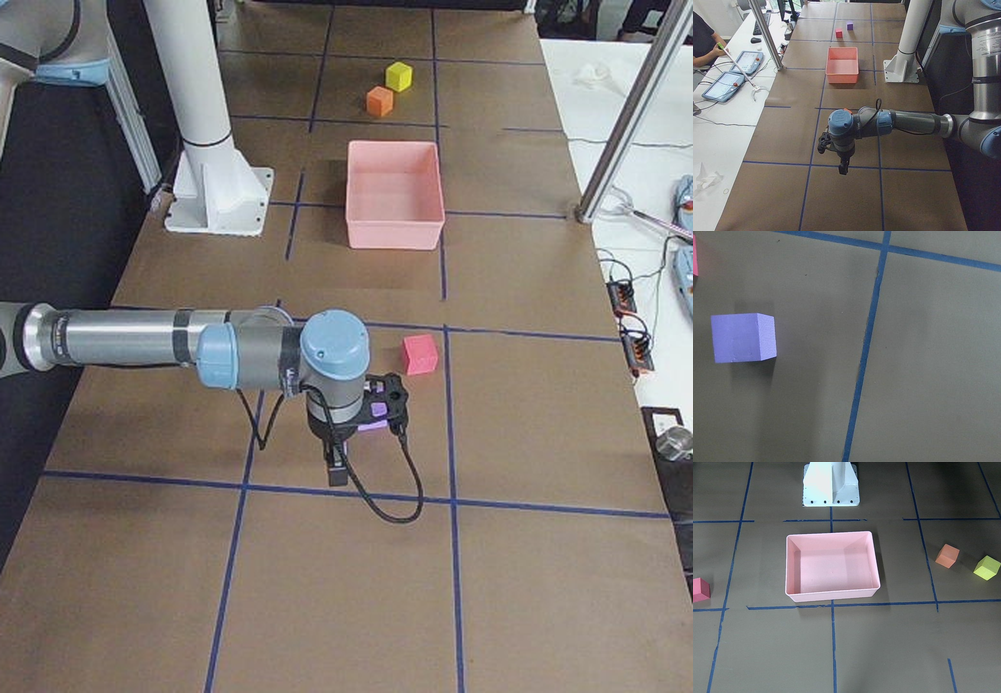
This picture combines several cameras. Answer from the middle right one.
I need the width of the purple block at <742, 337>. Report lengths in millimetres. Number only. 83
Distance of the purple block at <742, 337> from the lens? Report lengths in millimetres. Number only. 280
